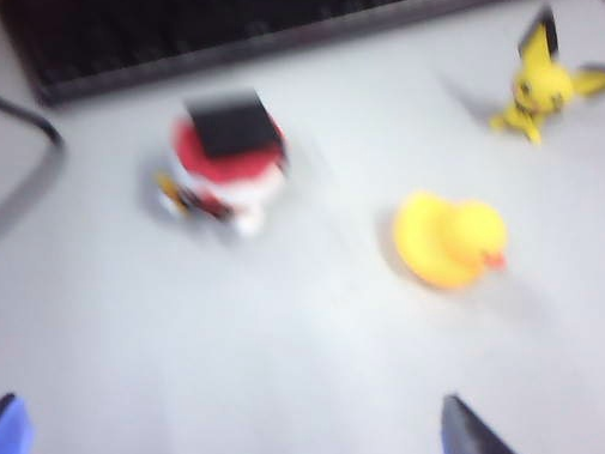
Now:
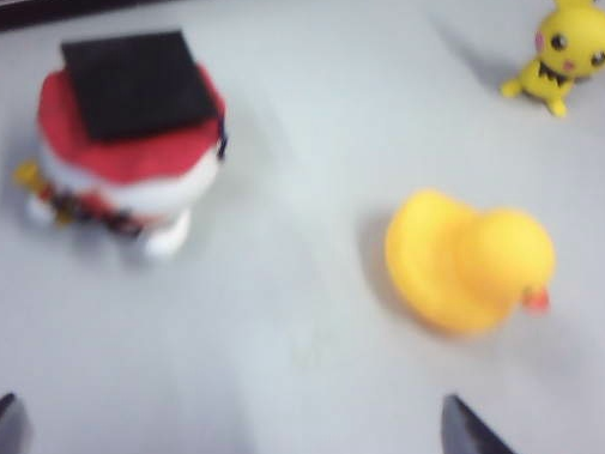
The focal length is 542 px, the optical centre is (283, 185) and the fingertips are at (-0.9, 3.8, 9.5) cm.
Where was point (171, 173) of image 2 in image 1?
[250, 177]
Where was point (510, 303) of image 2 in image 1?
[477, 264]
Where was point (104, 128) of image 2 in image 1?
[212, 149]
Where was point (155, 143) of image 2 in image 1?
[241, 158]
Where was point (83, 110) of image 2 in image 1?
[200, 139]
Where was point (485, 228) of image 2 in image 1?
[458, 214]
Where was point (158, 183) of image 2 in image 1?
[243, 183]
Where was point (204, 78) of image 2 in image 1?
[270, 120]
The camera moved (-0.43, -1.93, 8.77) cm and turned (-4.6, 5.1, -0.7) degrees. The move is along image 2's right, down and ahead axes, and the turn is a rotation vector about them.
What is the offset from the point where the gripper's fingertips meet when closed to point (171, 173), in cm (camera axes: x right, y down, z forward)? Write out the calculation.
In image 1: (250, 177)
Lens distortion: small
Corrected for the turn = (250, 177) rotated by (4.6, -5.1, 0.7) degrees = (201, 132)
Parallax in y = 132 - 173 = -41 px
Pixels from centre = 132 - 185 = -53 px
Depth = (focal length × move down - pixels from centre × move ahead) / parallax = (542 × (-1.93) - (-53) × 8.77) / (-41) = (-1046.06 - (-464.81)) / (-41) = -581.25 / (-41) = 14.2 cm
Right of the camera = (x - centre x) × depth / focal length = (171 - 283) × 14.2 / 542 = -2.9 cm
Down from the camera = (y - centre y) × depth / focal length = (173 - 185) × 14.2 / 542 = -0.3 cm
From the fingertips = (right, down, depth) - fingertips = (-2.9, -0.3, 14.2) - (-0.9, 3.8, 9.5) = (-2.0, -4.1, 4.7) cm
If I closed now, would that point be between the fingertips? no
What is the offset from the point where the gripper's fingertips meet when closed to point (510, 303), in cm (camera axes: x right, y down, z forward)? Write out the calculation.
In image 1: (477, 264)
Lens distortion: small
Corrected for the turn = (477, 264) rotated by (4.6, -5.1, 0.7) degrees = (422, 220)
Parallax in x = 422 - 510 = -88 px
Pixels from centre = 422 - 283 = 139 px
Depth = (focal length × move right - pixels from centre × move ahead) / parallax = (542 × (-0.43) - 139 × 8.77) / (-88) = (-233.06 - 1219.03) / (-88) = -1452.09 / (-88) = 16.5 cm
Right of the camera = (x - centre x) × depth / focal length = (510 - 283) × 16.5 / 542 = 6.9 cm
Down from the camera = (y - centre y) × depth / focal length = (303 - 185) × 16.5 / 542 = 3.6 cm
From the fingertips = (right, down, depth) - fingertips = (6.9, 3.6, 16.5) - (-0.9, 3.8, 9.5) = (7.8, -0.2, 7.0) cm
If I closed now, would that point be between the fingertips? no
